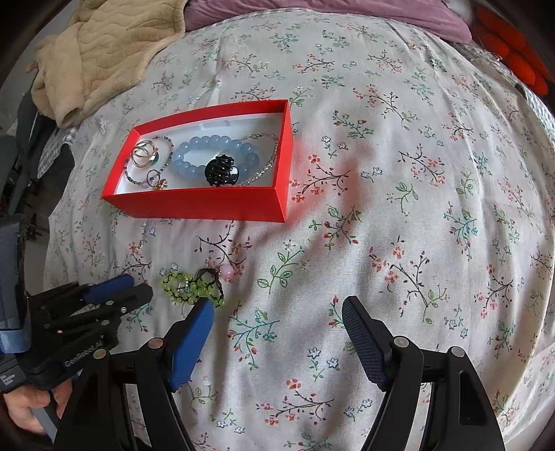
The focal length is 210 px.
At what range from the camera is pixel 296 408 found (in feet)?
0.443

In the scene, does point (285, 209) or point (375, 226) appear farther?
point (285, 209)

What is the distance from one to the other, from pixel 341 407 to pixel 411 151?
0.811 feet

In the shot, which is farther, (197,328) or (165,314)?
(165,314)

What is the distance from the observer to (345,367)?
14.0 centimetres

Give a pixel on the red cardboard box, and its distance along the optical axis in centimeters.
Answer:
(222, 207), 16.3 centimeters

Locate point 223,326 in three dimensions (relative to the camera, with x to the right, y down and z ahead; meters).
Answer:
(-0.046, 0.068, 0.165)

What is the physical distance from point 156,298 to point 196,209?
9.9 cm

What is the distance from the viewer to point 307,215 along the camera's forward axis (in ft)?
0.580

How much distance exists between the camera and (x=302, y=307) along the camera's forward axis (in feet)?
0.524

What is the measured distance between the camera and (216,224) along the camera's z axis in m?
0.190

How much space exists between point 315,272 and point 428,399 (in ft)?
0.526

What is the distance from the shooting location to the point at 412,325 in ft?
0.448

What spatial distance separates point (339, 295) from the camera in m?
0.158

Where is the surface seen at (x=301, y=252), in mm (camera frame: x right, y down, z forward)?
(19, 6, 171)

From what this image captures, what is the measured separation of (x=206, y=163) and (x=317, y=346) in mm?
174

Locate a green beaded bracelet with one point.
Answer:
(190, 288)

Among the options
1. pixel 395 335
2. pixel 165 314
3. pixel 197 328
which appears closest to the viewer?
pixel 197 328

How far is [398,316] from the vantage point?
14.1cm
